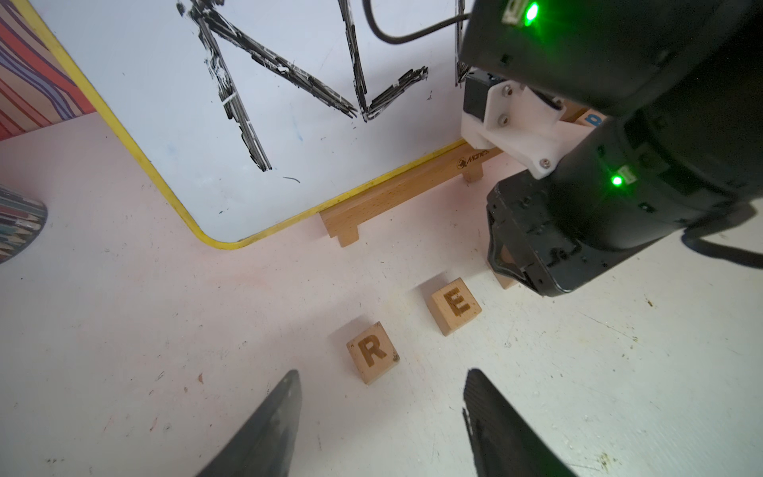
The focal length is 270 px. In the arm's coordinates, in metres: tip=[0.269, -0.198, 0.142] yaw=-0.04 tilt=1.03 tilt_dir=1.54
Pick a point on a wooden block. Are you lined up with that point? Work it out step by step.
Wooden block: pixel (372, 350)
Going straight down, the gripper lands at: (384, 400)
Error right in the picture ≈ -0.008 m
Error up in the picture ≈ 0.028 m
Picture right, in the arm's axes = (cos(yaw), sin(yaw)) = (cos(-0.04), sin(-0.04)) = (0.999, -0.040)
Picture up, in the arm's axes = (-sin(yaw), cos(yaw)) = (0.040, 0.999)
Move = error right × picture right + error up × picture up = -0.008 × (0.999, -0.040) + 0.028 × (0.040, 0.999) = (-0.007, 0.028) m
Target = tip + move = (0.269, -0.198) + (-0.007, 0.028) = (0.262, -0.170) m
Distance to move = √((-0.007)² + 0.028²) = 0.029 m
Lined up (within 0.02 m)? 0.029 ≥ 0.02, so no
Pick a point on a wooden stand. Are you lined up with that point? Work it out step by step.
Wooden stand: pixel (462, 161)
Going straight down, the gripper lands at: (384, 400)
Error right in the picture ≈ 0.071 m
Error up in the picture ≈ 0.172 m
Picture right, in the arm's axes = (cos(yaw), sin(yaw)) = (cos(-0.04), sin(-0.04)) = (0.999, -0.040)
Picture up, in the arm's axes = (-sin(yaw), cos(yaw)) = (0.040, 0.999)
Move = error right × picture right + error up × picture up = 0.071 × (0.999, -0.040) + 0.172 × (0.040, 0.999) = (0.078, 0.169) m
Target = tip + move = (0.269, -0.198) + (0.078, 0.169) = (0.347, -0.029) m
Distance to move = √(0.078² + 0.169²) = 0.186 m
Lined up (within 0.02 m)? 0.186 ≥ 0.02, so no
